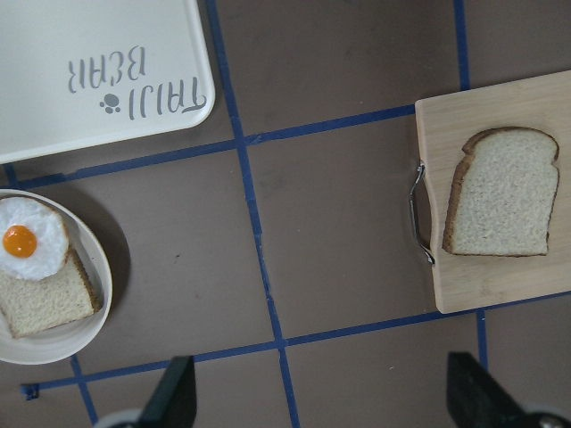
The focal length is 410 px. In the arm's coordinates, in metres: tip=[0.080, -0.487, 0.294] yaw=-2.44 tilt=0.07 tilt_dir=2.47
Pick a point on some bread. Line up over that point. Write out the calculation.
Bread: pixel (506, 176)
Where the gripper would land: (294, 217)
Gap right in the picture: about 0.219 m
Gap up in the picture: about 0.042 m
Picture right, in the arm's axes = (cos(yaw), sin(yaw)) = (cos(-2.44), sin(-2.44)) = (-0.764, -0.645)
Picture up, in the arm's axes = (-sin(yaw), cos(yaw)) = (0.645, -0.764)
Move = gap right * picture right + gap up * picture up = 0.219 * (-0.764, -0.645) + 0.042 * (0.645, -0.764) = (-0.140, -0.173) m
Target = tip + move = (0.080, -0.487) + (-0.140, -0.173) = (-0.060, -0.660) m
Distance to move = sqrt((-0.140)^2 + (-0.173)^2) = 0.223 m
Already lined up (within 0.02 m)? 0.223 >= 0.02, so no
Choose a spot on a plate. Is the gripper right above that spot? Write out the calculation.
Plate: pixel (52, 345)
Where the gripper would land: (294, 217)
Gap right in the picture: about -0.279 m
Gap up in the picture: about -0.138 m
Picture right, in the arm's axes = (cos(yaw), sin(yaw)) = (cos(-2.44), sin(-2.44)) = (-0.764, -0.645)
Picture up, in the arm's axes = (-sin(yaw), cos(yaw)) = (0.645, -0.764)
Move = gap right * picture right + gap up * picture up = -0.279 * (-0.764, -0.645) + (-0.138) * (0.645, -0.764) = (0.124, 0.285) m
Target = tip + move = (0.080, -0.487) + (0.124, 0.285) = (0.204, -0.202) m
Distance to move = sqrt(0.124^2 + 0.285^2) = 0.311 m
Lined up (within 0.02 m)? 0.311 >= 0.02, so no
